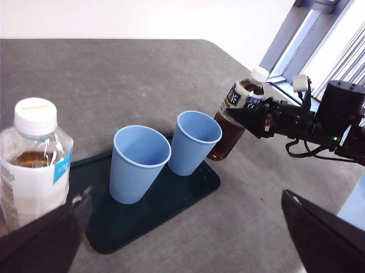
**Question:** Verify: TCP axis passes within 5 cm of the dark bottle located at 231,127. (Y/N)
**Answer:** N

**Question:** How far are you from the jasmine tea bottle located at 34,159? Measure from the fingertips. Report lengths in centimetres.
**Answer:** 16.3

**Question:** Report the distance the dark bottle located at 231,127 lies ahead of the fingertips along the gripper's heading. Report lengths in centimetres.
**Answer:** 38.0

